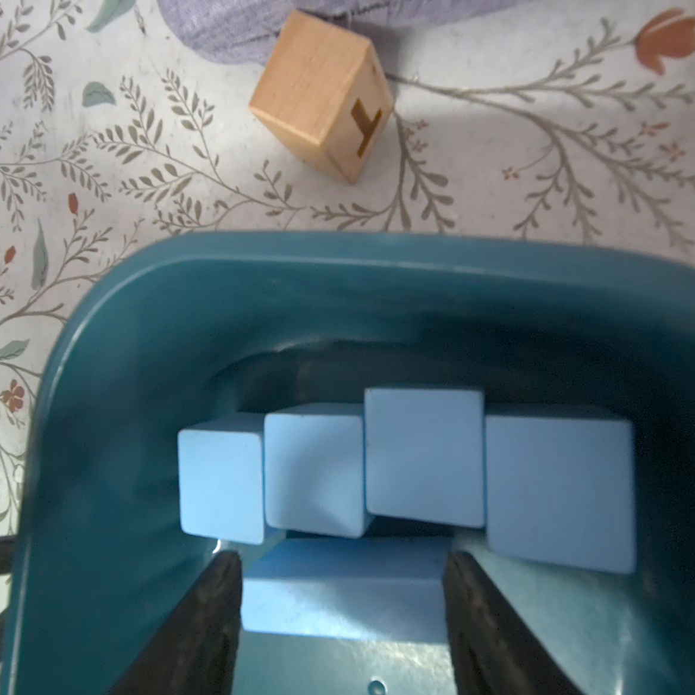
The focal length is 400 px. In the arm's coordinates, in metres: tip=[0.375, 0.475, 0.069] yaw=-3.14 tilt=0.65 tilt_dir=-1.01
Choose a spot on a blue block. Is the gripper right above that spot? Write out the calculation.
Blue block: pixel (342, 596)
Where the gripper would land: (364, 555)
Offset right in the image ≈ -0.005 m
Offset up in the image ≈ -0.009 m
Image right, in the arm's axes = (cos(yaw), sin(yaw)) = (cos(-3.14), sin(-3.14)) = (-1.000, -0.002)
Image up, in the arm's axes = (-sin(yaw), cos(yaw)) = (0.002, -1.000)
Move = offset right × image right + offset up × image up = -0.005 × (-1.000, -0.002) + (-0.009) × (0.002, -1.000) = (0.005, 0.009) m
New position = tip + move = (0.375, 0.475) + (0.005, 0.009) = (0.380, 0.484) m
Distance to move = √(0.005² + 0.009²) = 0.010 m
Lined up (within 0.02 m)? 0.010 < 0.02, so yes
